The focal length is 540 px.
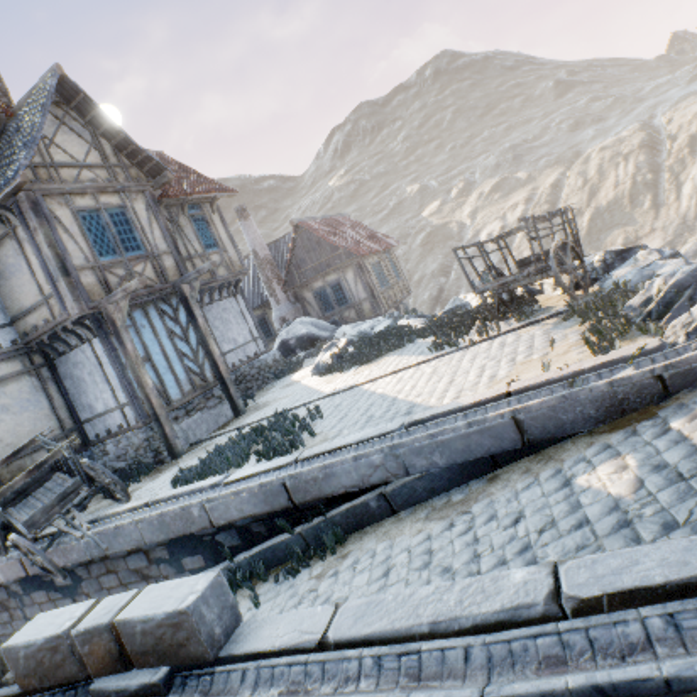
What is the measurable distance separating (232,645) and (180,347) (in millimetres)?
11422

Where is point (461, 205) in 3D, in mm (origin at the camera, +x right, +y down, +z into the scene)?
(14730, -19226, 72569)

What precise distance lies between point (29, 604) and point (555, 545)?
10.4 m

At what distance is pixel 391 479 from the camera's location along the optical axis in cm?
681

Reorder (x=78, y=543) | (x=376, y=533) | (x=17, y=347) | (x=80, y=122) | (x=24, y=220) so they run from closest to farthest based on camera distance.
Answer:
(x=376, y=533) < (x=78, y=543) < (x=24, y=220) < (x=17, y=347) < (x=80, y=122)

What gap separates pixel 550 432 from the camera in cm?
604

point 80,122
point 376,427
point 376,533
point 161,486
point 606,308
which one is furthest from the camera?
point 80,122

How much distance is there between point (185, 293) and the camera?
14.4m

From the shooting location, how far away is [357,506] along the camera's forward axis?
712cm

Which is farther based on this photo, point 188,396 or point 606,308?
point 188,396

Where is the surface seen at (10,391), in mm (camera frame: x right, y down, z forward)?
(-7935, 999, 12182)

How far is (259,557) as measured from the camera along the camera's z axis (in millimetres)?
7874

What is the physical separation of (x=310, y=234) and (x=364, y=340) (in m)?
13.3

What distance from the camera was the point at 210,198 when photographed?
18912 millimetres

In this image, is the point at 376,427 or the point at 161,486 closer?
the point at 376,427

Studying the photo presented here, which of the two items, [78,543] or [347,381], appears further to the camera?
[347,381]

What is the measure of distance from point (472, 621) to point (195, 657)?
6.29 feet

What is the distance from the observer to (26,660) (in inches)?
168

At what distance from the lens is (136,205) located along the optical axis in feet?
46.9

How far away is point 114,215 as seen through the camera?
13513mm

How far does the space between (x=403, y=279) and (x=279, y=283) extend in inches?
308

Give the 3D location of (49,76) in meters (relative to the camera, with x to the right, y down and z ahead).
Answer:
(-7.44, -6.76, 12.55)

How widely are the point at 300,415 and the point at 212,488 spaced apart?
3.26 meters
